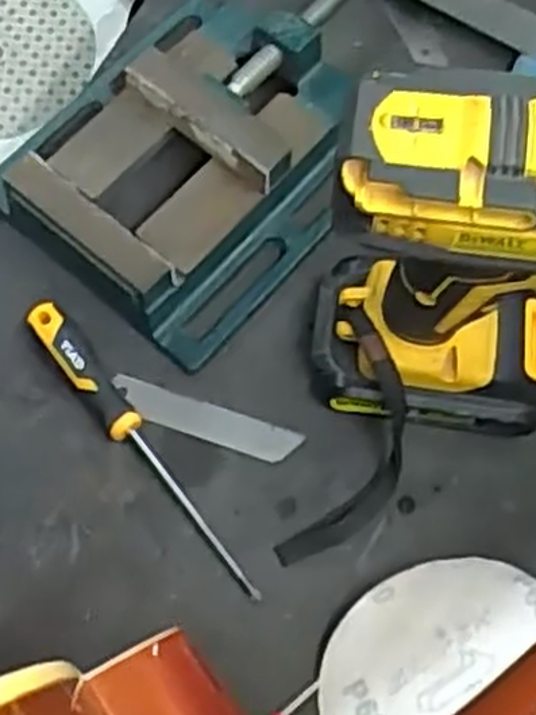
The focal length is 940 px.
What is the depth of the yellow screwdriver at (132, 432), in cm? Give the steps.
Opposite edges: (32, 305), (255, 600)
True size across the view ≈ 17.8 cm
Size in the image = √((255 - 32)² + (600 - 305)²) = 370 px
Distance = focal length · true size / size in the image = 940 · 17.8 / 370 = 45.2 cm
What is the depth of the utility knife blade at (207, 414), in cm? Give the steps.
Opposite edges: (113, 383), (298, 447)
True size across the view ≈ 9.9 cm
Size in the image = √((298 - 113)² + (447 - 383)²) = 196 px
Distance = focal length · true size / size in the image = 940 · 9.9 / 196 = 47.5 cm
